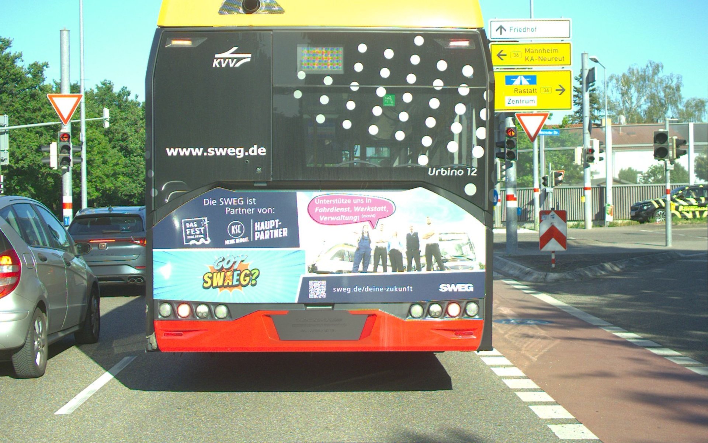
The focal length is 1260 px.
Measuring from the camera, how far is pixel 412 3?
360 inches

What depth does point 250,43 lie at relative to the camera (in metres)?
9.00

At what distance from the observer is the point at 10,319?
10.9 meters

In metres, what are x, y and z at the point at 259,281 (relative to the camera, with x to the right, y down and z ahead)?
(-0.66, 0.46, 9.03)

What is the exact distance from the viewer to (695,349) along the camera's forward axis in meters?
12.9

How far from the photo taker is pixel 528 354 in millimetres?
12327

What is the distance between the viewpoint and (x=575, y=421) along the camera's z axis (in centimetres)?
873

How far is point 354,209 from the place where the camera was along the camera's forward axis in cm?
944

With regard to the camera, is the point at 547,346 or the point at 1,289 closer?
the point at 1,289

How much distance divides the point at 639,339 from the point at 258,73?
21.4ft

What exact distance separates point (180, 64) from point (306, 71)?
0.91 metres

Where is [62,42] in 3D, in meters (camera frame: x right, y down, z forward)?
(-6.77, -4.06, 29.64)

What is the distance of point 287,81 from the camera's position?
29.7 ft

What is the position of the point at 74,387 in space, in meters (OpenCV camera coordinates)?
(-2.27, 1.38, 10.35)

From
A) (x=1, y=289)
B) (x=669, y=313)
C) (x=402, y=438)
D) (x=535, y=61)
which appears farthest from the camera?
(x=535, y=61)

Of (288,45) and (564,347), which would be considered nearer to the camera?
(288,45)

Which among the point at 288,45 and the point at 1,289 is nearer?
the point at 288,45

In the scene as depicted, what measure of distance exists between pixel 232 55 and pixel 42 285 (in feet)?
9.67

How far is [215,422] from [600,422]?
2.65 m

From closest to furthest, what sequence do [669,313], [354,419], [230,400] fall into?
[354,419] → [230,400] → [669,313]

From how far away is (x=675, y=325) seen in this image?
15.3 meters

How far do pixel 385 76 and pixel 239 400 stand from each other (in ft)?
8.65

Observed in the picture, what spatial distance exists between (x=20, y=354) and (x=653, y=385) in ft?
17.4
